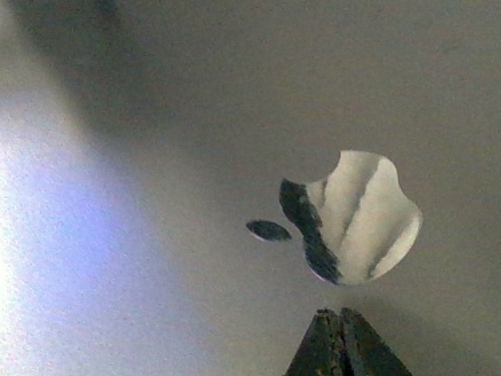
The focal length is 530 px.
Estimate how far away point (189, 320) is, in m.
0.103
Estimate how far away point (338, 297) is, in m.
0.107
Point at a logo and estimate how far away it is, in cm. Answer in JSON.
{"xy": [340, 244], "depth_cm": 11.2}
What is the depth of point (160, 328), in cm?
10.2
